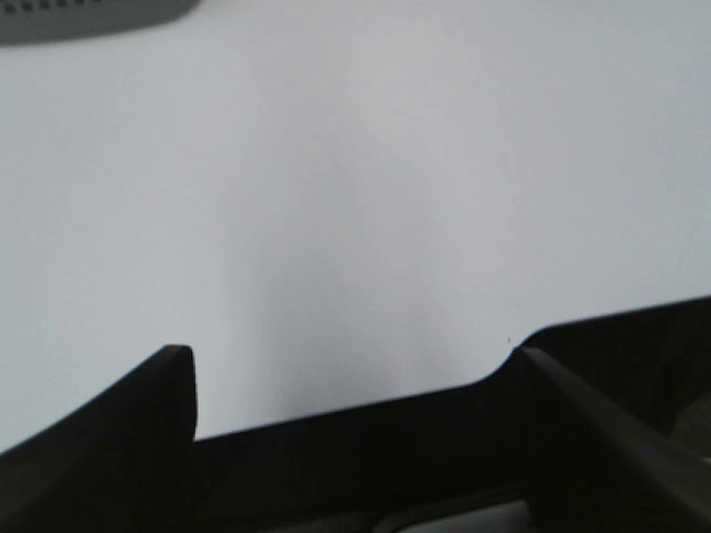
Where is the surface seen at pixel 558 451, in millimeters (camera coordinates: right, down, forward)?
(36, 37, 97)

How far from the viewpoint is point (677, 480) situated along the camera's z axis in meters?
0.07

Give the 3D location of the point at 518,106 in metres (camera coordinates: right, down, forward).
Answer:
(0.114, -0.094, 0.382)

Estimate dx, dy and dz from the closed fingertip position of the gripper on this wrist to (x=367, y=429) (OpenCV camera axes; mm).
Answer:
(8, 75, 192)

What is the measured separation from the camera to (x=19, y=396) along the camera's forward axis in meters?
0.31

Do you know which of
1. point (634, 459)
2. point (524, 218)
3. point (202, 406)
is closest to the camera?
point (634, 459)

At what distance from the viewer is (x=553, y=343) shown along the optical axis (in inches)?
13.16

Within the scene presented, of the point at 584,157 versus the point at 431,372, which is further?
the point at 584,157

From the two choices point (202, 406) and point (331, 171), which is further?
point (331, 171)

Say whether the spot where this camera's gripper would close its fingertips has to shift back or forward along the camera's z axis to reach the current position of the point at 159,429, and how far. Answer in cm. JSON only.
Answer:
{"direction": "back", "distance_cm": 2.2}

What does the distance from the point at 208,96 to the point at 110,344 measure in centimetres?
17.0

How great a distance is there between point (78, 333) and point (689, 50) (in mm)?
455

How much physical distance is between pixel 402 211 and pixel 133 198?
170 millimetres

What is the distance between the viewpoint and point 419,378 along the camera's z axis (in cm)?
32.3

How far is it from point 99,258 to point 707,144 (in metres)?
0.41

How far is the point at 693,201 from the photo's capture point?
0.37 meters

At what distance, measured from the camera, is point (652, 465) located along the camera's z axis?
0.07m

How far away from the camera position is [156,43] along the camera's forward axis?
1.237ft

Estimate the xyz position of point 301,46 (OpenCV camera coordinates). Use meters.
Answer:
(-0.036, -0.137, 0.384)

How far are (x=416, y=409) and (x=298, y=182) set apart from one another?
0.16 meters

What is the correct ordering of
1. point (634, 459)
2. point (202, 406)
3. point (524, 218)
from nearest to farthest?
point (634, 459), point (202, 406), point (524, 218)

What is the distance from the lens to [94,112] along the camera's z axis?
0.36 m

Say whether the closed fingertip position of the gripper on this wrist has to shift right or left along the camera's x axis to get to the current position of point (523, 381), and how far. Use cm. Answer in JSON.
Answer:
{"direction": "right", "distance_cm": 3.4}

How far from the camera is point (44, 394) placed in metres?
0.31

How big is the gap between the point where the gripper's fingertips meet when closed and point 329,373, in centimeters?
20.6

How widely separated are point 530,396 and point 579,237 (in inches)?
10.84
